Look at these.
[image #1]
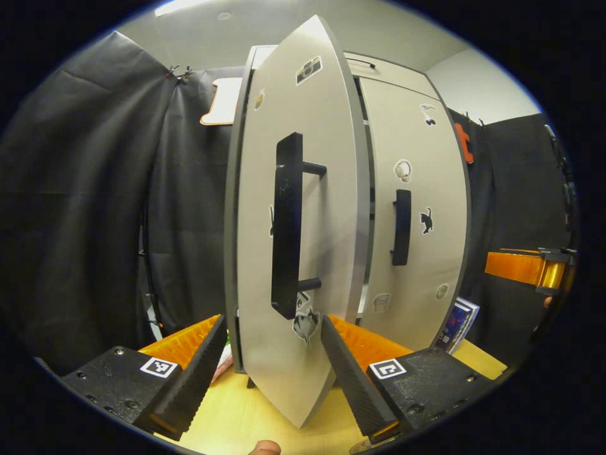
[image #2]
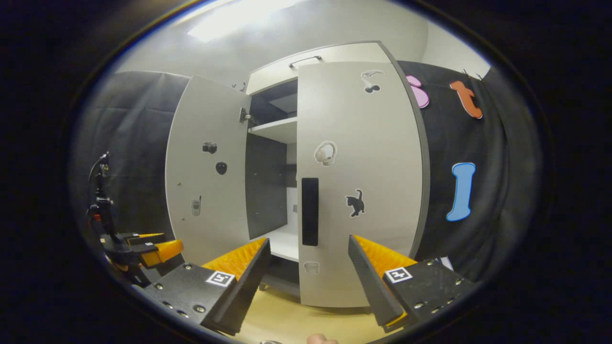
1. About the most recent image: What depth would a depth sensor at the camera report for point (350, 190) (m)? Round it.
0.26 m
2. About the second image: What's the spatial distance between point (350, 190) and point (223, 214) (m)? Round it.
0.38 m
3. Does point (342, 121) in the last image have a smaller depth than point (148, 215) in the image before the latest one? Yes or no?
yes
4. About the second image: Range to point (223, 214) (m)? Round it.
0.41 m
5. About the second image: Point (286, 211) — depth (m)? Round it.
0.74 m
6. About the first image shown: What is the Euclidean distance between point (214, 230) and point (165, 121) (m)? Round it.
0.53 m
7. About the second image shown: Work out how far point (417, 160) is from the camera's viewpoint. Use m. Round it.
0.23 m
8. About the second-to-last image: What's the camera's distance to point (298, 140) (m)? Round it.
0.14 m
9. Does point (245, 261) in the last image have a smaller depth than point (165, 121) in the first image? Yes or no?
yes
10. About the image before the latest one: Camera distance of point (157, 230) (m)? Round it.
0.55 m
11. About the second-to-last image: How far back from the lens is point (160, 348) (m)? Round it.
0.07 m
